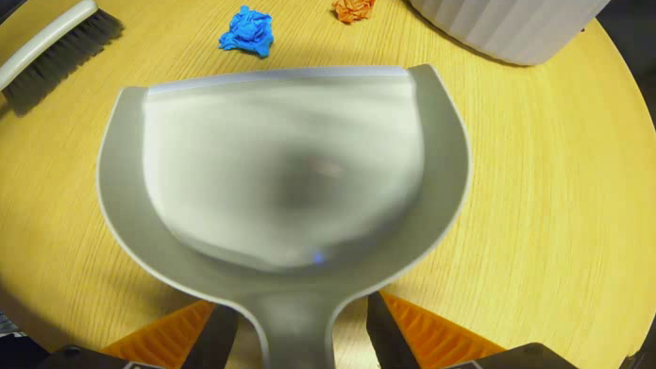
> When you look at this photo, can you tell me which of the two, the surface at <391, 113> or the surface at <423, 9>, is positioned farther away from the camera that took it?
The more distant is the surface at <423, 9>.
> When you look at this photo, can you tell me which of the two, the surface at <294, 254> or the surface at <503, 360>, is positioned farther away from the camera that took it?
The more distant is the surface at <294, 254>.
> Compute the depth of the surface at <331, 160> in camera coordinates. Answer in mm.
Roughly 175 mm.
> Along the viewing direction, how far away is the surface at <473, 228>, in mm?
It's roughly 189 mm from the lens.
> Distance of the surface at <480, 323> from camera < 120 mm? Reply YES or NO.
NO
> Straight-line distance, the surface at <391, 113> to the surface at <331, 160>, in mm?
Around 50 mm, point to point.
